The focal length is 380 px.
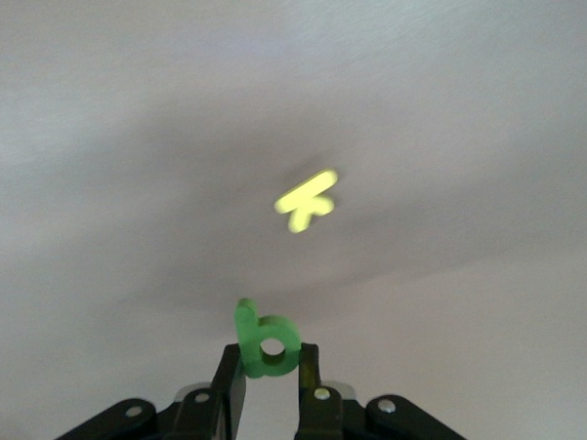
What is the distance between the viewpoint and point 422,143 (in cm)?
19.6

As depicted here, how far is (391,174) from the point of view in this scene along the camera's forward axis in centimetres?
20.2

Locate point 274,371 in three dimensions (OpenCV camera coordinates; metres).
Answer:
(-0.007, 0.059, 0.147)

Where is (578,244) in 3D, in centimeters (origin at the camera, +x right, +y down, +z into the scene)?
(16.4, 1.4, 21.4)

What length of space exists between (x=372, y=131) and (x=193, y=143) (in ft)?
0.304

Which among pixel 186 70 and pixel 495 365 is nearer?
pixel 186 70

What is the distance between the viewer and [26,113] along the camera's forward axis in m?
0.195

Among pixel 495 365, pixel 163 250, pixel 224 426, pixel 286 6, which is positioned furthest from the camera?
pixel 495 365

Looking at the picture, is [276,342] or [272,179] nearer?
[272,179]

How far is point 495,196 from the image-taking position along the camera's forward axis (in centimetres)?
20.5

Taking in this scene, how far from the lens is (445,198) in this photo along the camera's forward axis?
0.206 m

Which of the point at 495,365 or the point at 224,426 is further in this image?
the point at 495,365

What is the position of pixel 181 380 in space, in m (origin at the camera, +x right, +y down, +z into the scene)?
(-0.077, 0.111, 0.257)

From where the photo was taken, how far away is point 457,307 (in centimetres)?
23.1

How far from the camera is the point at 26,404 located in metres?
0.269

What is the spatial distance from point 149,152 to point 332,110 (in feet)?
0.322

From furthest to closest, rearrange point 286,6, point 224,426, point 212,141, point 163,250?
point 163,250
point 212,141
point 286,6
point 224,426

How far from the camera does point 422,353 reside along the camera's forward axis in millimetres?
244

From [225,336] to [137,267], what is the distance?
0.229 ft

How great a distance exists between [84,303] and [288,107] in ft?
0.575

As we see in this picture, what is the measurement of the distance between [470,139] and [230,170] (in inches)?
4.95

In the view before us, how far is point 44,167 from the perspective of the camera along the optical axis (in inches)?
8.06

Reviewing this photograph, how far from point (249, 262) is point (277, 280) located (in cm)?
2.0
